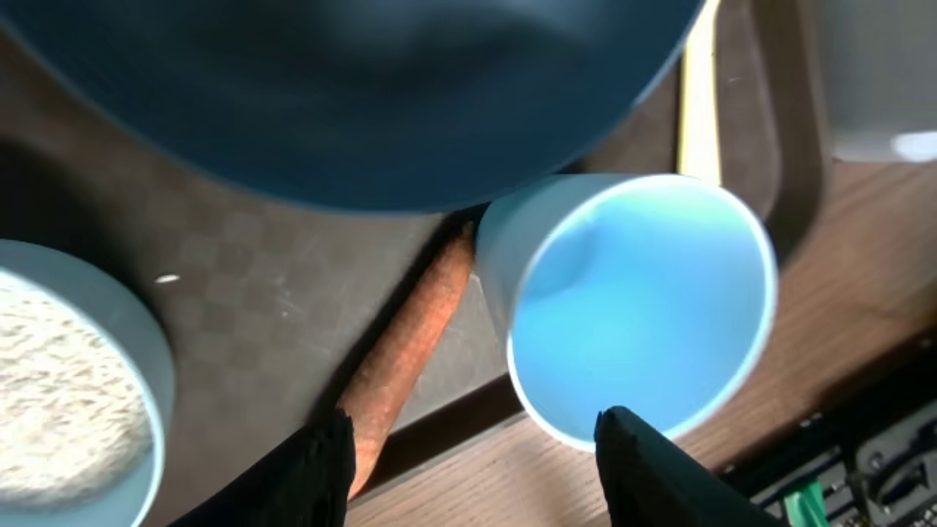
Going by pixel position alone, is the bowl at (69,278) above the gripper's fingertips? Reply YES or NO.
YES.

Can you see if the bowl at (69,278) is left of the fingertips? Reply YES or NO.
YES.

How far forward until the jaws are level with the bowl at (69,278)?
For the fingertips to be even with the bowl at (69,278), the arm must advance 5.4 centimetres.

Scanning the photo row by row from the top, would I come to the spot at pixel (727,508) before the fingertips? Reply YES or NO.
NO.

